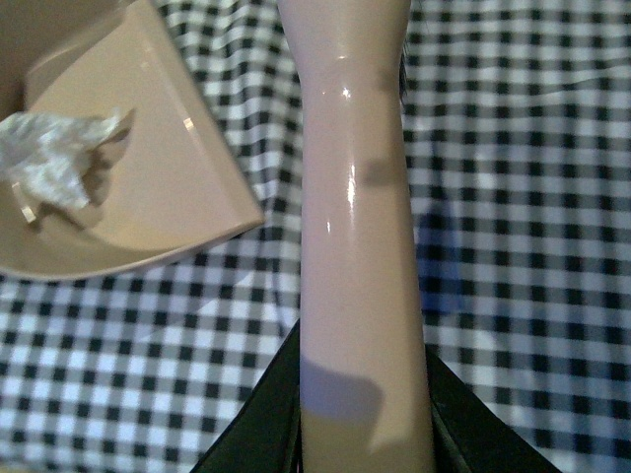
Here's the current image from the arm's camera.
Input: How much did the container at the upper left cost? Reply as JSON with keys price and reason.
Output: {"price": null, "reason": "can't tell the price from a photo"}
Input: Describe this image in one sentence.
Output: A long, smooth beige object is seen close up over a dark-and-white checkered cloth, with a beige container holding something white and crumpled at the upper left and black gripper parts at the bottom.
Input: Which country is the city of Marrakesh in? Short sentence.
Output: Marrakesh is in Morocco.
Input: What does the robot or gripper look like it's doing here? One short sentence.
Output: It seems to be gripping or handling a long beige object above a checkered cloth.
Input: The surface at (475, 266) vs the pale handle @ (361, 245): is the first one nearer the camera? Return a boolean.
Output: False
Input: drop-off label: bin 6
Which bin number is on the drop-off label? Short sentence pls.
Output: The drop-off label says bin 6.
